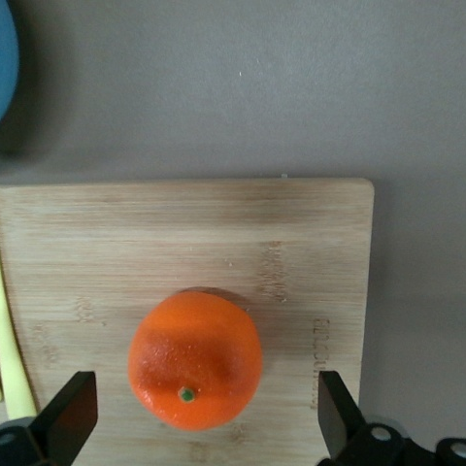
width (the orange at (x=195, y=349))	7.2 centimeters
